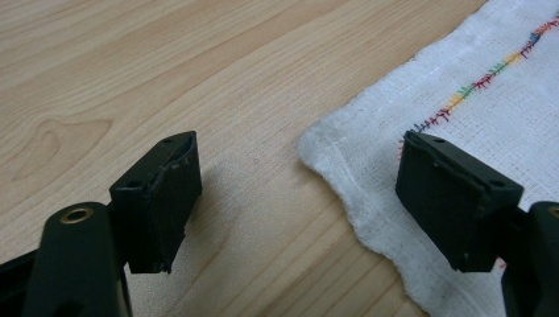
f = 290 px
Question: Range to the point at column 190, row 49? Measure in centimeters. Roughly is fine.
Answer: 13 centimeters

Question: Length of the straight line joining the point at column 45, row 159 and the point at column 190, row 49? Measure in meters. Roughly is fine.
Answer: 0.07 meters

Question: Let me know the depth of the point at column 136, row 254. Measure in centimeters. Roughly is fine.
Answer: 6 centimeters

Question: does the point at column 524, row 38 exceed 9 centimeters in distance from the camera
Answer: yes

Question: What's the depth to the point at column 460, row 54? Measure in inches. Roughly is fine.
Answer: 5 inches

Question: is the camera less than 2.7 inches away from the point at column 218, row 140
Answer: no

